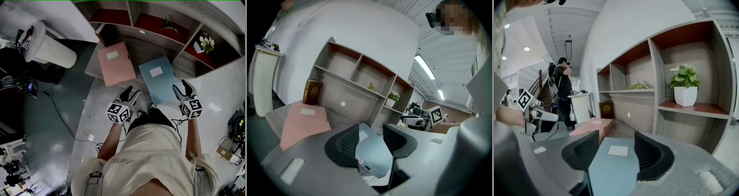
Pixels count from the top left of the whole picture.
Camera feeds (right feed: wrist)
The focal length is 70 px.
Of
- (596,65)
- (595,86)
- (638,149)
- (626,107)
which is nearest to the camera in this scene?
(638,149)

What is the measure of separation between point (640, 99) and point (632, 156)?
0.34 metres

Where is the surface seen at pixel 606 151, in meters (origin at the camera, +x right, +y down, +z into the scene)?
(-0.051, 0.263, 0.271)

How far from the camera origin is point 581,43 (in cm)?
176.7

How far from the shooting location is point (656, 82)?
0.695 ft

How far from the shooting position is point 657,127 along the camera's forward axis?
9.75 inches

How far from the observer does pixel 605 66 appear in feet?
1.66

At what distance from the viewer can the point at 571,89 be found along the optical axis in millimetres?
1266

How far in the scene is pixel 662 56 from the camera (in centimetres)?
25.8

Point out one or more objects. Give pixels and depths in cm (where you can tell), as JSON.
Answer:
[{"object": "person", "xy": [563, 91], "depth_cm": 110.6}, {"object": "blue lid", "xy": [609, 168]}]

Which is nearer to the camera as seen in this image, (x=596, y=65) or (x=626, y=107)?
(x=626, y=107)

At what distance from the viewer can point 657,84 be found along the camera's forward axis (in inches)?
8.39

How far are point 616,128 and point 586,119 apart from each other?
98.9 cm

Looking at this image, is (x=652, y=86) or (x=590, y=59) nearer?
(x=652, y=86)

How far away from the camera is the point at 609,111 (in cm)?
75.6

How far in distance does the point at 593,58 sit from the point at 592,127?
1258 mm

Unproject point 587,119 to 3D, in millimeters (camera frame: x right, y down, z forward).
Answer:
(-635, 454, 1307)

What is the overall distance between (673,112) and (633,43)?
53.1 centimetres
